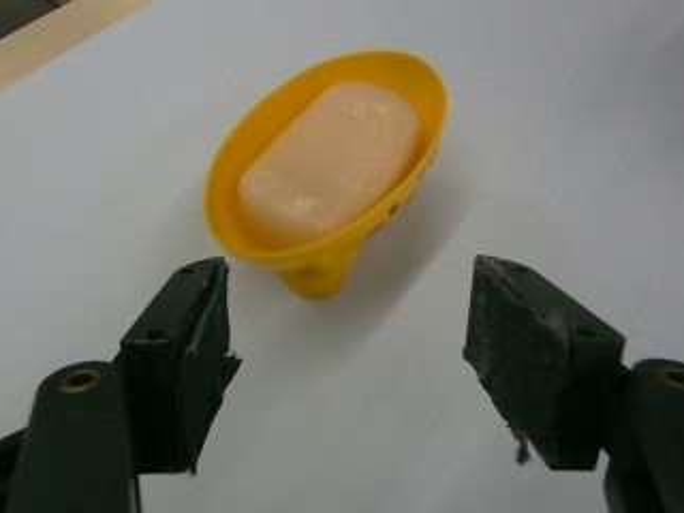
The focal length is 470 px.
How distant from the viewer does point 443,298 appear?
218 mm

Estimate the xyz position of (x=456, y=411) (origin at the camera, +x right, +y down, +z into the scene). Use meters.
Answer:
(0.046, 0.063, 0.191)

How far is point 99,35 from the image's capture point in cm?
32.9

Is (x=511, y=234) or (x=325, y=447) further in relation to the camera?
(x=511, y=234)

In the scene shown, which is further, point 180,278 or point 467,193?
point 467,193

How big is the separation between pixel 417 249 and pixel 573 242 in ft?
0.25

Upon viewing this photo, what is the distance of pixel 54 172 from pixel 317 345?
188 mm

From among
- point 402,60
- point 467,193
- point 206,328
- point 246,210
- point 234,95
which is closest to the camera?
point 206,328

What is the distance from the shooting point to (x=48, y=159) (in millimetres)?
265

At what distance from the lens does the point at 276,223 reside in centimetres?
20.0

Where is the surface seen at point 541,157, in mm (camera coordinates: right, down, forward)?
(111, -56, 265)

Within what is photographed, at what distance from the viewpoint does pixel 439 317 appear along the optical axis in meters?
0.21

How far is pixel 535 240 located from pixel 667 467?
0.630 feet

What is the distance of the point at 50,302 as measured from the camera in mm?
216

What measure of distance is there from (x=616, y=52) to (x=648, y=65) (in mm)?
21

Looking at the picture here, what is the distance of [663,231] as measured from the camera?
240 mm

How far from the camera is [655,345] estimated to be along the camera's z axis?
0.21 metres
